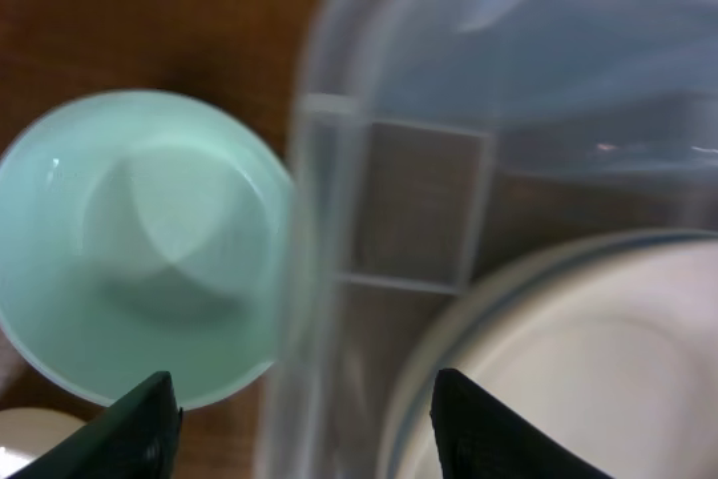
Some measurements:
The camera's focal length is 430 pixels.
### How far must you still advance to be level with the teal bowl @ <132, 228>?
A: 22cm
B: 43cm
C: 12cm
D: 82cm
C

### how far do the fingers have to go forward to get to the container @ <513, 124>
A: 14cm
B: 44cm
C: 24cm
A

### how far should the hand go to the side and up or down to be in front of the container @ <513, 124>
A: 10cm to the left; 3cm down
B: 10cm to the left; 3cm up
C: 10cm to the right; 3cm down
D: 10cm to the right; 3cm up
D

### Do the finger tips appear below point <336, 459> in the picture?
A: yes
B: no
B

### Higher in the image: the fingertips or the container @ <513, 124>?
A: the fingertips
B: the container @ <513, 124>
B

